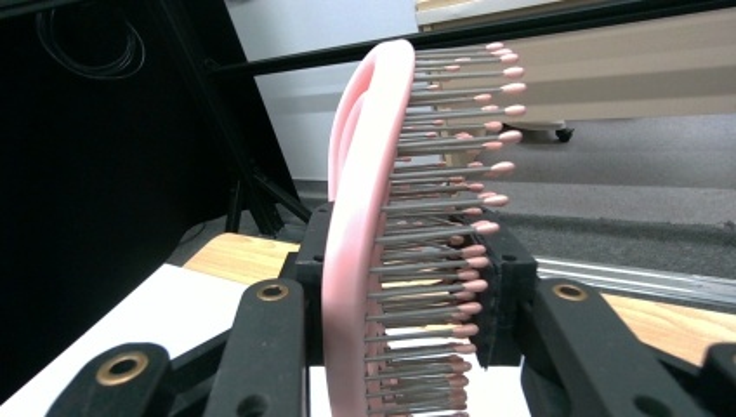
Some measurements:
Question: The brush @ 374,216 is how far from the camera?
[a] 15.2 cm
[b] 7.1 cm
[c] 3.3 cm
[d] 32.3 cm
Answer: b

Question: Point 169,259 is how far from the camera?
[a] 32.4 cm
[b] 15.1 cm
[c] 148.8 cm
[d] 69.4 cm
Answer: c

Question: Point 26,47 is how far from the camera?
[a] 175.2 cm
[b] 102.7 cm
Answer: b

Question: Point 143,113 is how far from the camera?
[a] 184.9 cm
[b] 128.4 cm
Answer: b

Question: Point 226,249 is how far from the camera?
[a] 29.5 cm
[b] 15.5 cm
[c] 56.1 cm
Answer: c

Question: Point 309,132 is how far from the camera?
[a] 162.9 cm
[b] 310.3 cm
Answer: a

